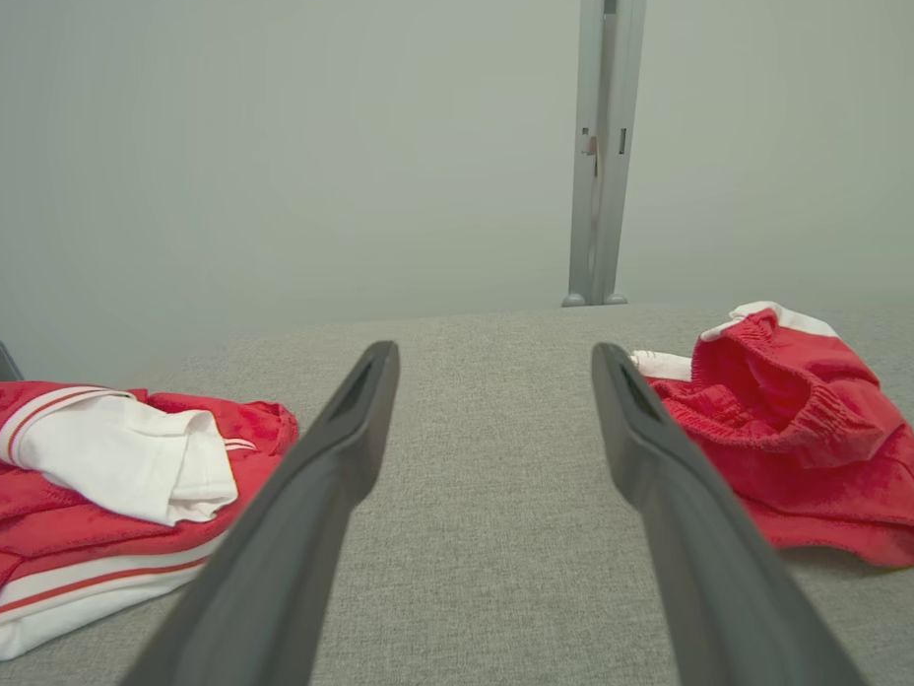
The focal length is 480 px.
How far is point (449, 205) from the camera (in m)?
0.722
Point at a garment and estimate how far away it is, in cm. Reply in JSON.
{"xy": [23, 551], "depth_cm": 22.2}
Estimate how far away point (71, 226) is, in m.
0.699
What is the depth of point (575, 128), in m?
0.681
